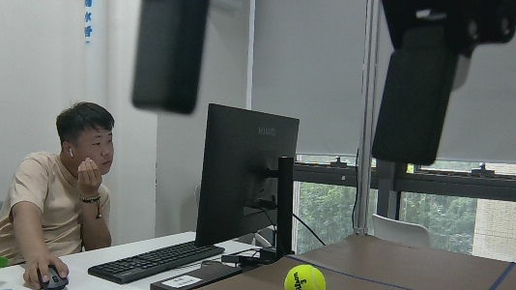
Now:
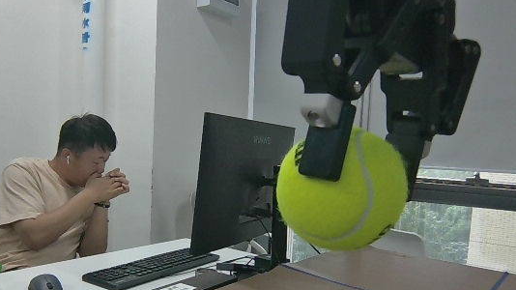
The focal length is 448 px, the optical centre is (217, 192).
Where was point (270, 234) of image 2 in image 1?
[274, 226]
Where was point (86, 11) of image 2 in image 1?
[88, 4]
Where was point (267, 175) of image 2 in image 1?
[271, 167]
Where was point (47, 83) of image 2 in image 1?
[50, 78]
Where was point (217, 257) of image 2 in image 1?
[223, 250]
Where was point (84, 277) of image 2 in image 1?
[90, 271]
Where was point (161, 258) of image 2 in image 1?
[166, 251]
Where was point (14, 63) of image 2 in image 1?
[17, 58]
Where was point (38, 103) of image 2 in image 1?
[41, 98]
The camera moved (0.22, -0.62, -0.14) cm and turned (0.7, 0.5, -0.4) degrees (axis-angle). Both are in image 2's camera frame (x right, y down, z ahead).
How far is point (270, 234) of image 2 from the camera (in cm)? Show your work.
In image 1: (274, 226)
Lens distortion: small
Corrected for the turn = (274, 226) rotated by (-0.7, -0.5, 0.4) degrees = (270, 232)
Shift in y = 232 - 234 = -2 px, too small to triangulate
Estimated depth ≈ 115.1 cm
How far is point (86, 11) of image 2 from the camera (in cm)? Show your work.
In image 1: (88, 4)
Lens distortion: small
Corrected for the turn = (88, 4) rotated by (-0.7, -0.5, 0.4) degrees = (86, 9)
Shift in y = 9 - 11 = -2 px, too small to triangulate
Estimated depth ≈ 237.2 cm
